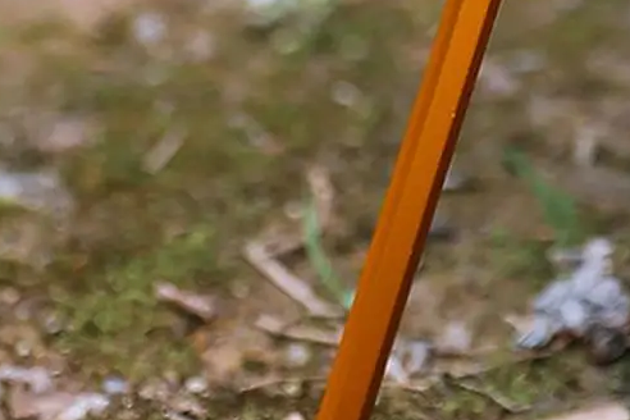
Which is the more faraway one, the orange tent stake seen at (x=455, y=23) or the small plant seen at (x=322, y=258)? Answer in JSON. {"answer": "small plant"}
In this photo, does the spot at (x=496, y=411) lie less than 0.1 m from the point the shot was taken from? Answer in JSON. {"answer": false}
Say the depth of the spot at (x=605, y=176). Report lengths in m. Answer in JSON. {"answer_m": 0.346}
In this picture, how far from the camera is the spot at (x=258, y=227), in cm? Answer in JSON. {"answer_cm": 33.6}
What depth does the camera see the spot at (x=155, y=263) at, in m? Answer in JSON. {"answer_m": 0.327}
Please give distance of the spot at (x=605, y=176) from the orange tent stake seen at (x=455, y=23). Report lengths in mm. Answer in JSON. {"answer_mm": 83}
